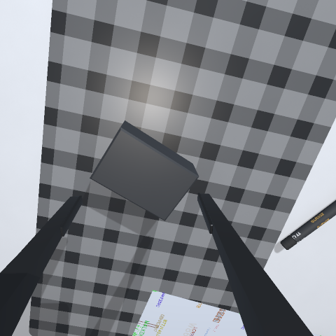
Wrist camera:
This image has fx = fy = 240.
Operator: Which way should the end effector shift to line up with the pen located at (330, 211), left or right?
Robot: right
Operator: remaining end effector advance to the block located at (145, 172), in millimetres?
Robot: 32
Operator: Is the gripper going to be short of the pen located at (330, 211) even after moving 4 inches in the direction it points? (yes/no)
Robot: no
